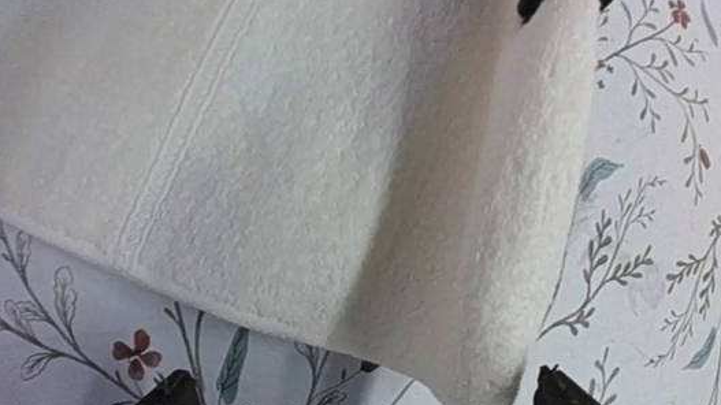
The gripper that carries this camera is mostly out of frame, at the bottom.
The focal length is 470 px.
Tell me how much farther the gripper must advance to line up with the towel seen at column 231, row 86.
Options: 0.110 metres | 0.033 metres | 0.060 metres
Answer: 0.060 metres
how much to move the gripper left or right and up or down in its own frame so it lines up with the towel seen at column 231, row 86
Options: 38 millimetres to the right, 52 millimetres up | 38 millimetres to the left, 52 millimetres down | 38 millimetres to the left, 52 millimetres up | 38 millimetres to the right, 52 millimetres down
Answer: 38 millimetres to the left, 52 millimetres up
